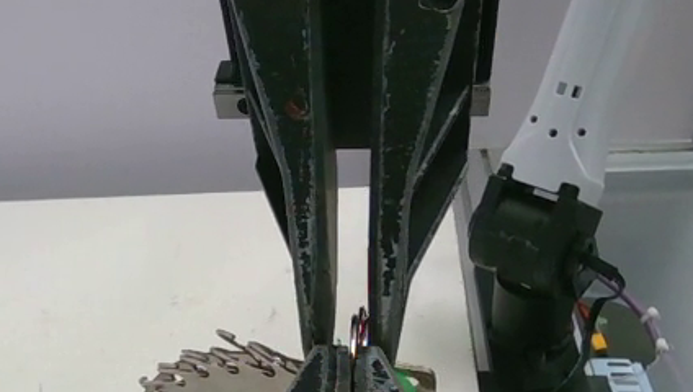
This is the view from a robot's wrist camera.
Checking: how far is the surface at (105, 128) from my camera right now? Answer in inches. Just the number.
33.1

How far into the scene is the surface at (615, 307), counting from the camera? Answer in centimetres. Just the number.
59.2

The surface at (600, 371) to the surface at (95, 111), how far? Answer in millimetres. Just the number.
613

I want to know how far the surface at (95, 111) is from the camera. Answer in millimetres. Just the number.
831

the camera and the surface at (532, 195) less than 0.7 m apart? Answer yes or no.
yes

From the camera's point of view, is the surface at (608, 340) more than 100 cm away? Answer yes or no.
no

